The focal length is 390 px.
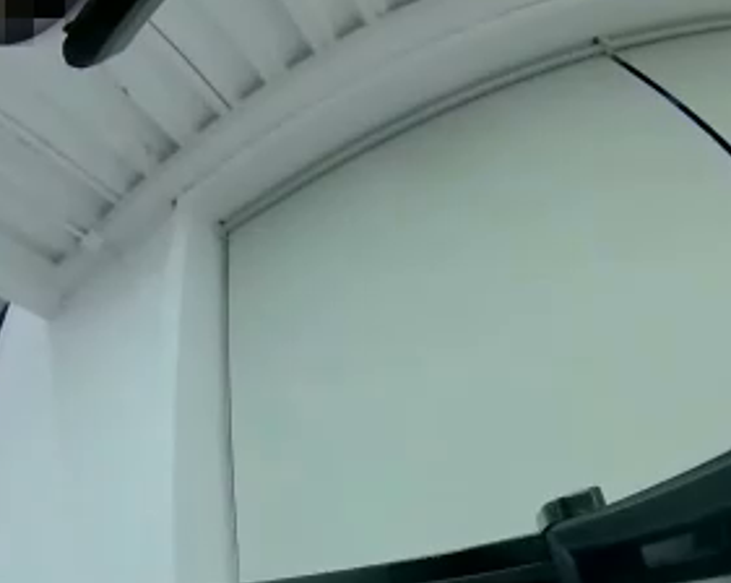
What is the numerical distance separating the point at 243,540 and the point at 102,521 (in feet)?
1.622

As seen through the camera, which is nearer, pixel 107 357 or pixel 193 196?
pixel 107 357

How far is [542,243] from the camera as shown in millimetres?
1112

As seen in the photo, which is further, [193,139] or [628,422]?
[193,139]

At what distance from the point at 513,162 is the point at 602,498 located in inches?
51.56

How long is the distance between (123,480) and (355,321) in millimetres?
885

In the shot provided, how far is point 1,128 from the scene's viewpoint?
4.987 feet

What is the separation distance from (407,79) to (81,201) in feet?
5.657

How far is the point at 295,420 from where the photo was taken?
1.081 metres

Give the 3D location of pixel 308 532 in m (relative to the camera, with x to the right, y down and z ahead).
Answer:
(-0.136, 0.603, 0.860)

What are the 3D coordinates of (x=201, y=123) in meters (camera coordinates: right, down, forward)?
(-0.749, -0.848, 1.867)

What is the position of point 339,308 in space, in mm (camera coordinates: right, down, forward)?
(-81, 51, 1262)

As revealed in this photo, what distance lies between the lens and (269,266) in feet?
5.045

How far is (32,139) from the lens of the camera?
160.7 centimetres

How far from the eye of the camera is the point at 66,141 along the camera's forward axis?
1.699 metres

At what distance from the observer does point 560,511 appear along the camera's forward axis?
0.203 metres

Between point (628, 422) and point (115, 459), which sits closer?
point (628, 422)

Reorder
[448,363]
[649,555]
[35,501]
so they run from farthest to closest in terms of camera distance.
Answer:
[35,501]
[448,363]
[649,555]

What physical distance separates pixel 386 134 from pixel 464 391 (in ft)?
3.889

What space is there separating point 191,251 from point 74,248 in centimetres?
110.8

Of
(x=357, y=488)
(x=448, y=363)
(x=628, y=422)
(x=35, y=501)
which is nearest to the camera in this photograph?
(x=628, y=422)

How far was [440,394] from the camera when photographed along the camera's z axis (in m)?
0.960

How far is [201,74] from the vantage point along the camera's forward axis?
1704 millimetres
